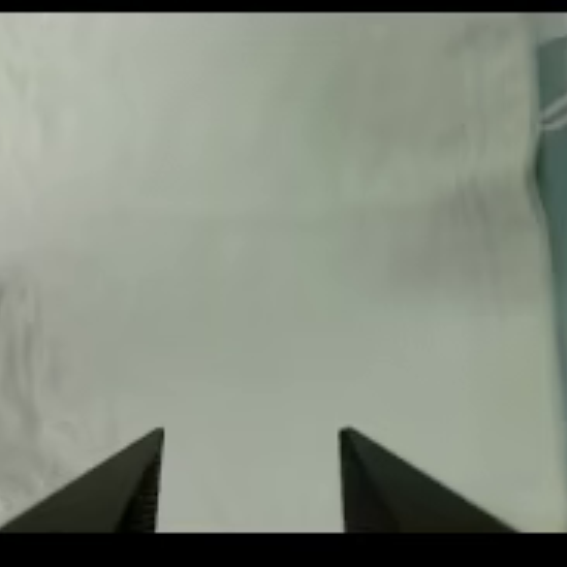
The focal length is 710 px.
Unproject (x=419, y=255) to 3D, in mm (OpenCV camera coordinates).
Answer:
(46, -9, 245)

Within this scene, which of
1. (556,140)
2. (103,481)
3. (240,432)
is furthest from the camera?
(240,432)

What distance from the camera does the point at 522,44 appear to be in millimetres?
212

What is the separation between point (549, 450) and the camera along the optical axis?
22.5cm

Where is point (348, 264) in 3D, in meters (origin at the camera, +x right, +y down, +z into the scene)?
(0.024, -0.007, 0.266)

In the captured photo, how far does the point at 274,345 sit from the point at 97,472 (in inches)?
5.84

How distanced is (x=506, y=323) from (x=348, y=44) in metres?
0.11

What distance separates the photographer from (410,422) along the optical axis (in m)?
0.26

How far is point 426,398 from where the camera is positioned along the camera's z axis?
252 millimetres

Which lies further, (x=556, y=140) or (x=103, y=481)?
(x=556, y=140)

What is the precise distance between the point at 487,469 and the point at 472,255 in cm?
7.2

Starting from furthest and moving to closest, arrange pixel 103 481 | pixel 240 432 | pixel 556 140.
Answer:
pixel 240 432 → pixel 556 140 → pixel 103 481

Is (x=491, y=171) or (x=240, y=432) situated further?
(x=240, y=432)

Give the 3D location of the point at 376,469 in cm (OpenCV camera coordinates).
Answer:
(2.1, 4.3, 16.3)

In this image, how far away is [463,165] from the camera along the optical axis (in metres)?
0.23

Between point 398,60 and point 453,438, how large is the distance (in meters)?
0.13

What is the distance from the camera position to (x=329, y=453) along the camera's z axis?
0.943ft

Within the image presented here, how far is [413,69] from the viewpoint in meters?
0.24

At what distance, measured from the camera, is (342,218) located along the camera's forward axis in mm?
265

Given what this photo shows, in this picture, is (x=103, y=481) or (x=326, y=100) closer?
(x=103, y=481)

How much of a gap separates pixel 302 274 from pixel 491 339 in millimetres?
81

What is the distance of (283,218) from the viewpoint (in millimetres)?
284
